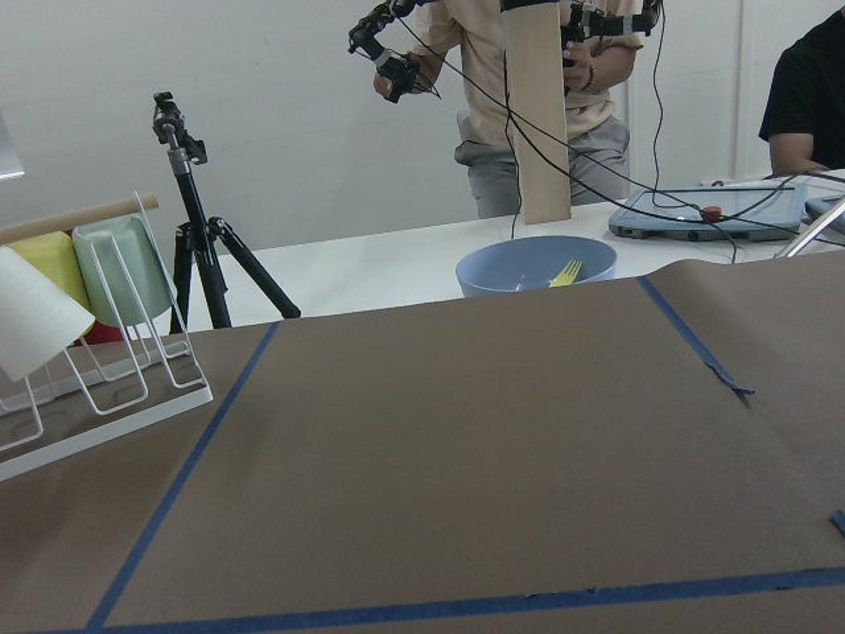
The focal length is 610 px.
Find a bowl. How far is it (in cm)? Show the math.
Location: (518, 264)
Edge pixels: (456, 273), (615, 252)
Apparent span = √((615 - 456)² + (273 - 252)²) = 160 px
True span ≈ 19.7 cm
Depth = focal length · true span / apparent span = 610 · 19.7 / 160 = 75.1 cm
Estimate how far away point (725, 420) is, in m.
0.408
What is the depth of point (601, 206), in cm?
127.4
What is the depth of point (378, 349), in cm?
58.4
